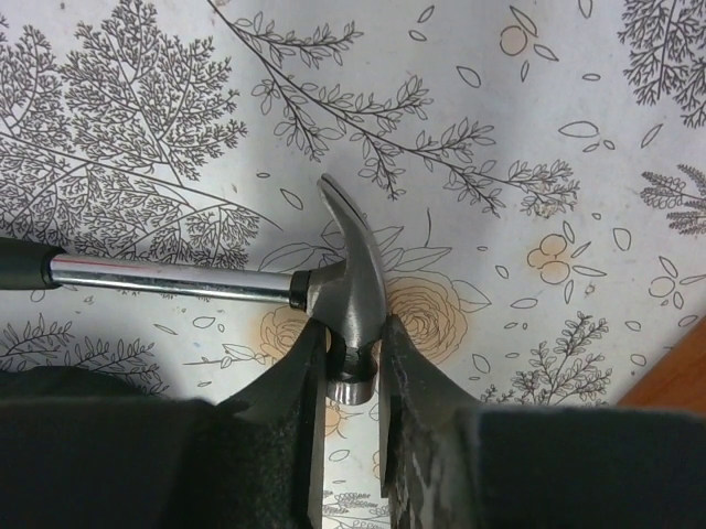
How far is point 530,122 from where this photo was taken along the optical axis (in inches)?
4.86

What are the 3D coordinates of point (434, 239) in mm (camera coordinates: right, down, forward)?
(25, -10, 139)

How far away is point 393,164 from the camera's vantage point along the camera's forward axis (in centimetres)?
12.9

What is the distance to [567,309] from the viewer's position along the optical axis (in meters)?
0.147

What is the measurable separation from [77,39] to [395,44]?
0.088m

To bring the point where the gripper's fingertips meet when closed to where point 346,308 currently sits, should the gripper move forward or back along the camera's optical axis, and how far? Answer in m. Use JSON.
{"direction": "back", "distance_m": 0.022}

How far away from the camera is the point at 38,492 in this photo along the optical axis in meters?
0.030

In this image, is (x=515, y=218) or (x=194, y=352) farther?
(x=194, y=352)

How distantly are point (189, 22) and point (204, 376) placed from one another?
0.119 metres

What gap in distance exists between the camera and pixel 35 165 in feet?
0.437

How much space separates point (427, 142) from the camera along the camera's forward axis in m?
0.127

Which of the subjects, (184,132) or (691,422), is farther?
(184,132)

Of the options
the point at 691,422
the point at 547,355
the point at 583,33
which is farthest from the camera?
the point at 547,355

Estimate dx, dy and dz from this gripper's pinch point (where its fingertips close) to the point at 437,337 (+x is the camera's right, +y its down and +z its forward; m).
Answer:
(0.029, 0.006, 0.004)

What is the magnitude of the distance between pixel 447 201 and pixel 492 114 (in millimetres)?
28

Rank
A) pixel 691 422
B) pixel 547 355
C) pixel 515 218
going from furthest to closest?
pixel 547 355, pixel 515 218, pixel 691 422

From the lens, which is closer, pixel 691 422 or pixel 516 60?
pixel 691 422

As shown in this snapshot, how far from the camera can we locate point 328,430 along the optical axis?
96mm

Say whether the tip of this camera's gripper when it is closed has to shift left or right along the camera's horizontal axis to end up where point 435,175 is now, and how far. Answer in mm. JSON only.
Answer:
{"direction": "right", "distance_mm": 24}

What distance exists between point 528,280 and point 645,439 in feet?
0.386

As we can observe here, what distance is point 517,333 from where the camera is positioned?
0.497ft

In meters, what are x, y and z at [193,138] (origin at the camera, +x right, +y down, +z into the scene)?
(-0.049, -0.039, 0.128)

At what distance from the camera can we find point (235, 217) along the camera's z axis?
0.452 feet

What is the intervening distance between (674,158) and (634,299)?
0.047 metres

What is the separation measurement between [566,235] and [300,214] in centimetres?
8.5

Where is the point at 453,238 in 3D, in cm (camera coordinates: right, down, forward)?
(3.1, -1.0, 13.8)

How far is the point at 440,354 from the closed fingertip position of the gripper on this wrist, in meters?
0.034
